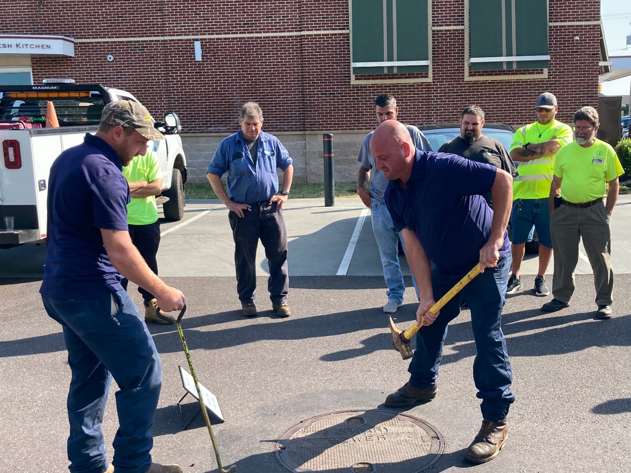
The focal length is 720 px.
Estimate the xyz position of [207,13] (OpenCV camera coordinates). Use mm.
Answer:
(-2671, -5537, 18490)

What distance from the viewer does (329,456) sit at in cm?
405

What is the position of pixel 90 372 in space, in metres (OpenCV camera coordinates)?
(-1.15, 0.70, 3.75)

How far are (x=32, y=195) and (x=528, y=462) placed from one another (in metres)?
5.64

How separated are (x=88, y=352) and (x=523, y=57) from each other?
15.8 metres

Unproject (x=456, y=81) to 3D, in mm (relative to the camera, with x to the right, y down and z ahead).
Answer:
(3512, -3850, 17972)

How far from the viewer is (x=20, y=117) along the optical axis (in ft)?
34.5

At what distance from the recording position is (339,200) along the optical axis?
47.9 ft

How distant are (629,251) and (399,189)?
6.19 m

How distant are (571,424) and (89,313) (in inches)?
113

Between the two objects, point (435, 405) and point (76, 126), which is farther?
point (76, 126)

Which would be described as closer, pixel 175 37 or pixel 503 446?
pixel 503 446

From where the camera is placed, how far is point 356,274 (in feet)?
27.6

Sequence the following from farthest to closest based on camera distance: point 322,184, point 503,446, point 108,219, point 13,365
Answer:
1. point 322,184
2. point 13,365
3. point 503,446
4. point 108,219

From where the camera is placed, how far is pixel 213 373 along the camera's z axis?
17.9 feet

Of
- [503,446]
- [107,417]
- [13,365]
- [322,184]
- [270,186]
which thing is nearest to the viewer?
[503,446]

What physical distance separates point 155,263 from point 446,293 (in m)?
3.55

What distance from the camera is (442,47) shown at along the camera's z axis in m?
17.9

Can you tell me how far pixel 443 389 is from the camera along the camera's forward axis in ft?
16.2

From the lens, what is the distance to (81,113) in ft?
34.8

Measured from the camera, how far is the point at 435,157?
3.95 meters

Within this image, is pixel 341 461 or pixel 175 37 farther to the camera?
pixel 175 37

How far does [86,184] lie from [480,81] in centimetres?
1575
